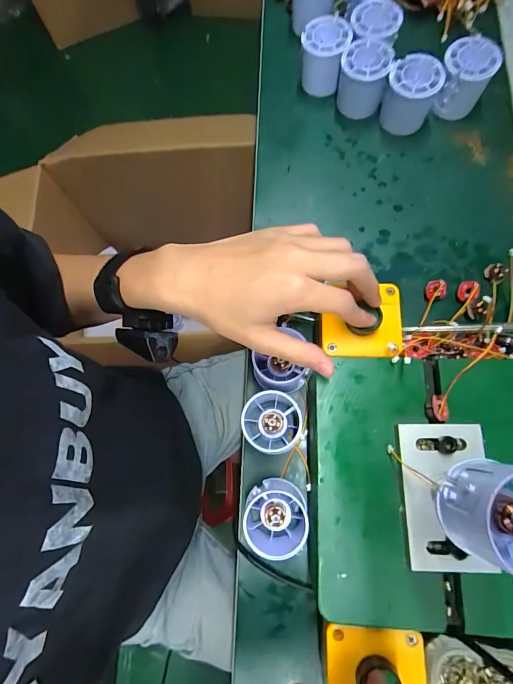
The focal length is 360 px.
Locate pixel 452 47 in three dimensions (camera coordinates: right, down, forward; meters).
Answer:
(0.208, -0.312, 0.392)

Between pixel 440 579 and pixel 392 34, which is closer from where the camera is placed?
pixel 440 579

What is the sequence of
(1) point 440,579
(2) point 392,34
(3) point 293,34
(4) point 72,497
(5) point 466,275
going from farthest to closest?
(3) point 293,34 → (2) point 392,34 → (5) point 466,275 → (1) point 440,579 → (4) point 72,497

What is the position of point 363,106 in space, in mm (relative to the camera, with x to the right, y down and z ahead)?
(128, -281, 437)

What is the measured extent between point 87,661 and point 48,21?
7.021 feet

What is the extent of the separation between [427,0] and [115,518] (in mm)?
684

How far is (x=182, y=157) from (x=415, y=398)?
0.803 metres

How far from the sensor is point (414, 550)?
249 millimetres

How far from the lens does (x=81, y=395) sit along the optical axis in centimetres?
25.9

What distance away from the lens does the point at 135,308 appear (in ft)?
1.016

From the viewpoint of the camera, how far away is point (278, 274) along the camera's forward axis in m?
0.246

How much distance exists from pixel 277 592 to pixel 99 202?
1071mm

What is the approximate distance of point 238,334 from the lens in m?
0.268

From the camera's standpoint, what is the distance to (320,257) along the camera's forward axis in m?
0.256

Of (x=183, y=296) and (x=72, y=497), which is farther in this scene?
(x=183, y=296)

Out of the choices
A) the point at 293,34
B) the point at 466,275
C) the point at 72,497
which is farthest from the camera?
the point at 293,34

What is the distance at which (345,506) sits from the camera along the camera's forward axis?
26.6 centimetres

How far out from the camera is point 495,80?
401mm

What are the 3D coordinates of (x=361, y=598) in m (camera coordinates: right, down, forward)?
(0.074, 0.181, 0.249)

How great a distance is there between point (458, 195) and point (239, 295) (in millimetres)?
307

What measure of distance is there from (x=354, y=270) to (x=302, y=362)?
0.077 metres

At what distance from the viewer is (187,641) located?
0.486 m

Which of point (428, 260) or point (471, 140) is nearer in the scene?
point (428, 260)
